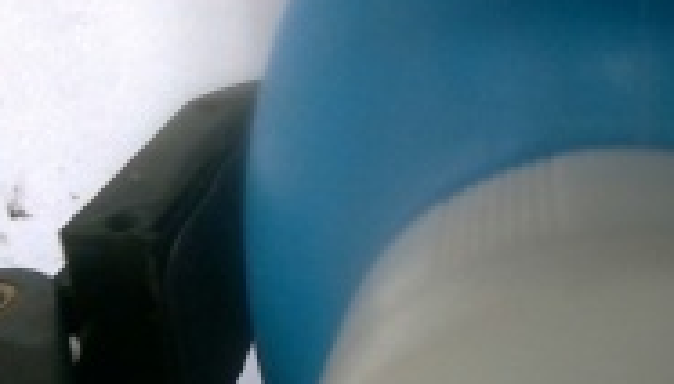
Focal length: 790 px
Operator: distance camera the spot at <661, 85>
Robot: 6.2 cm
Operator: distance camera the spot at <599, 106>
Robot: 6.3 cm
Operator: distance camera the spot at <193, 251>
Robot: 8.2 cm
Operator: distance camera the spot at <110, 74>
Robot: 27.9 cm
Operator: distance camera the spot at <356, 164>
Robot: 7.3 cm
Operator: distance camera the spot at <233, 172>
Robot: 9.0 cm
